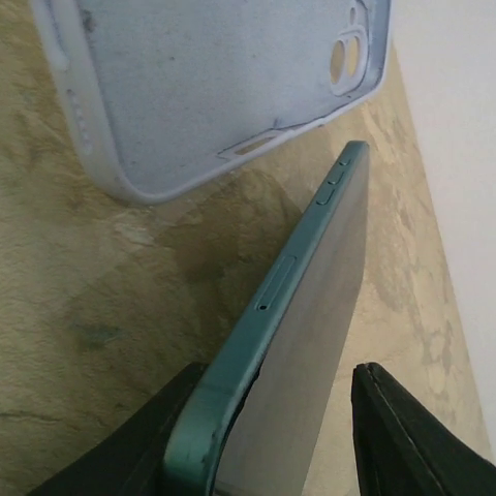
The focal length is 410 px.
### how much to nudge the hand left or right for the phone seen at [243, 439]
Use centimetres.
Left by 0.6 cm

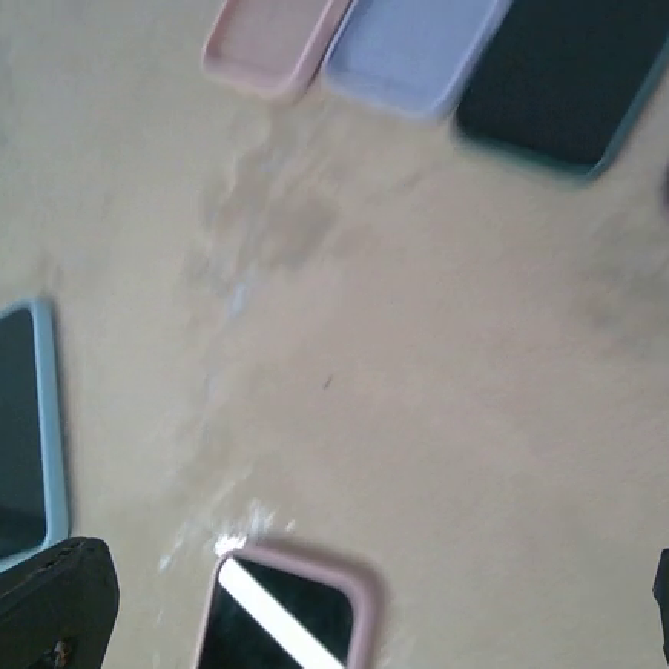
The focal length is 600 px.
### how much to nudge the hand left or right for the phone case seen at [402, 54]
Use centimetres.
Right by 0.6 cm

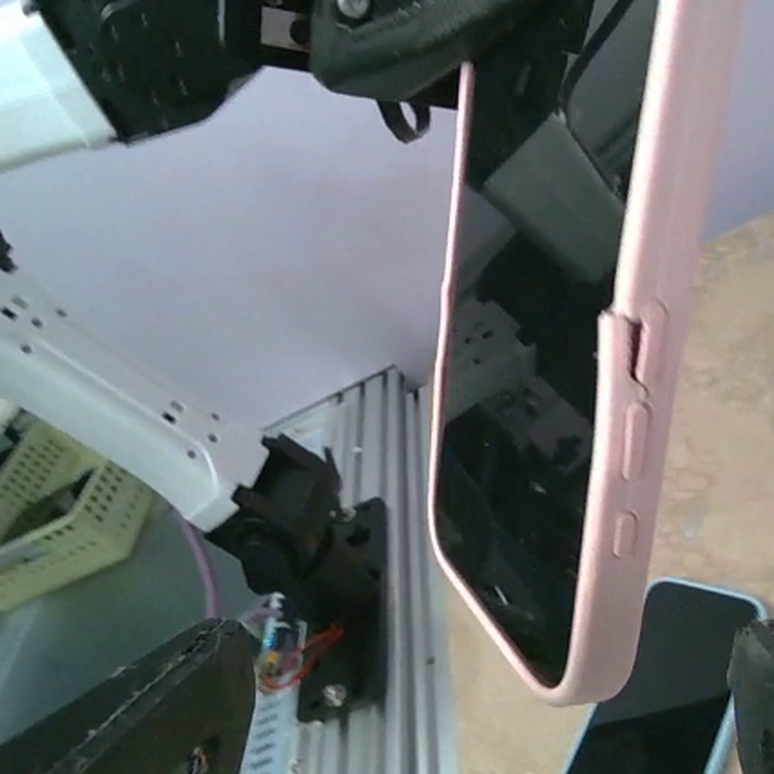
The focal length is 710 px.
### how much to nudge the hand left or right for the pale pink soft case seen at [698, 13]
Use centimetres.
Right by 2.5 cm

